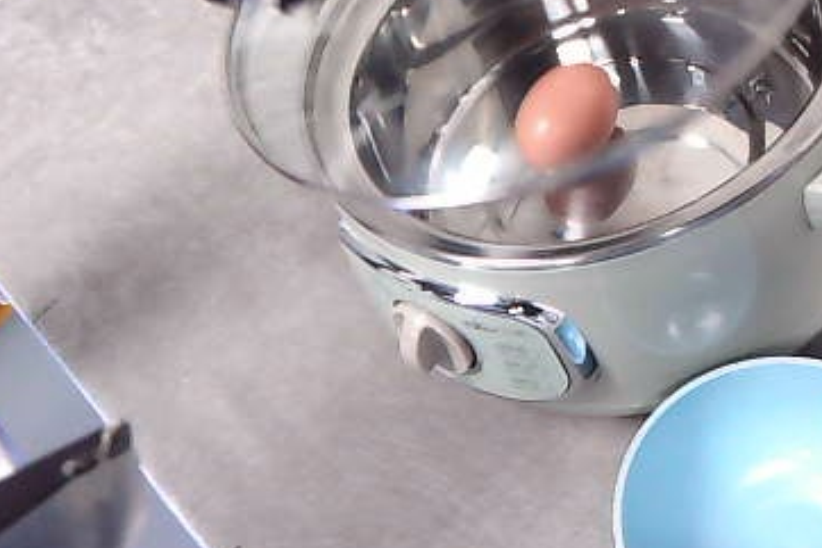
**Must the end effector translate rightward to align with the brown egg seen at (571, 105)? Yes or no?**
Yes

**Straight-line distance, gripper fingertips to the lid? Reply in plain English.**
The straight-line distance between the gripper tips and the lid is 0.360 m.

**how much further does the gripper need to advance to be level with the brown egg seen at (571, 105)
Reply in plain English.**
In the pointing direction, the distance still to close between the jaws and the brown egg seen at (571, 105) is 0.313 m.

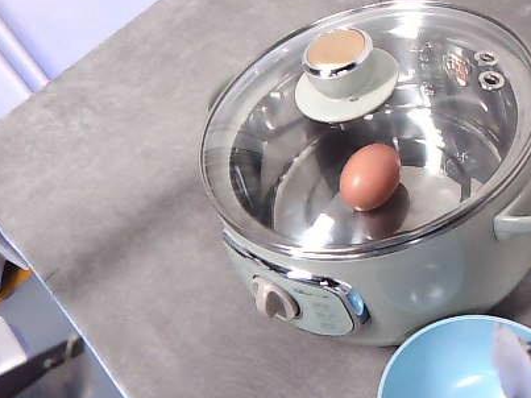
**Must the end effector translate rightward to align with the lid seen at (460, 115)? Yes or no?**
Yes

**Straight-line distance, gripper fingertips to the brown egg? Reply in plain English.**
The straight-line distance between the gripper tips and the brown egg is 0.346 m.

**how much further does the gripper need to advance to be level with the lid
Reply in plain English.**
In the pointing direction, the distance still to close between the jaws and the lid is 0.355 m.

